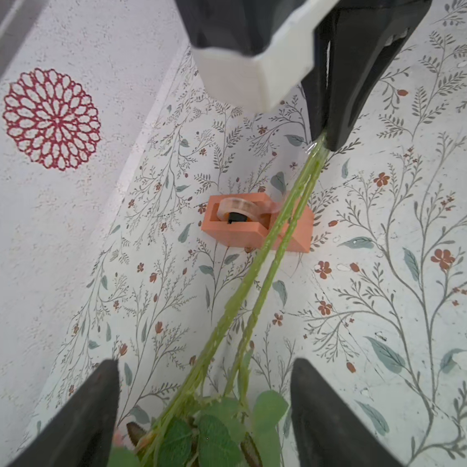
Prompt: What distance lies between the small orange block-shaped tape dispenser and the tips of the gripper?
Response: 0.226 m

